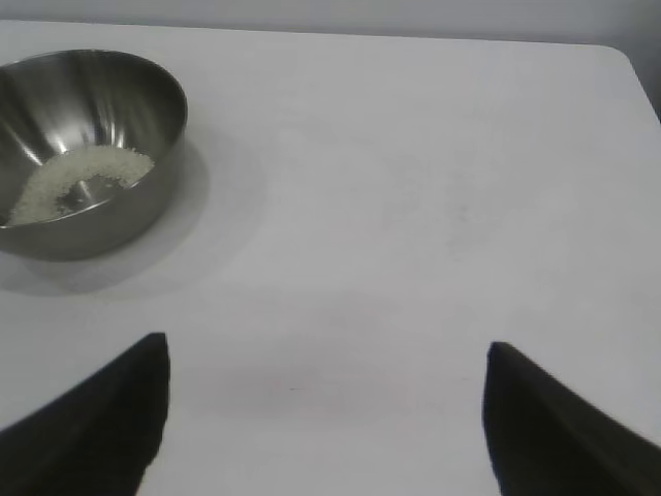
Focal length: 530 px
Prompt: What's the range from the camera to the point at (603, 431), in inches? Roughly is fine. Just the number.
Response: 3

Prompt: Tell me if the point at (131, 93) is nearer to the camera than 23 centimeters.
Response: No

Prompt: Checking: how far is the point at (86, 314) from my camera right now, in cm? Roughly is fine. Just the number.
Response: 39

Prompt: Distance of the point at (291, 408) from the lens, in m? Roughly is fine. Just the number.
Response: 0.34

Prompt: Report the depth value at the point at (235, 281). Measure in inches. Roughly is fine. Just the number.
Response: 16

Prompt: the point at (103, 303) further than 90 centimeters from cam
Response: No

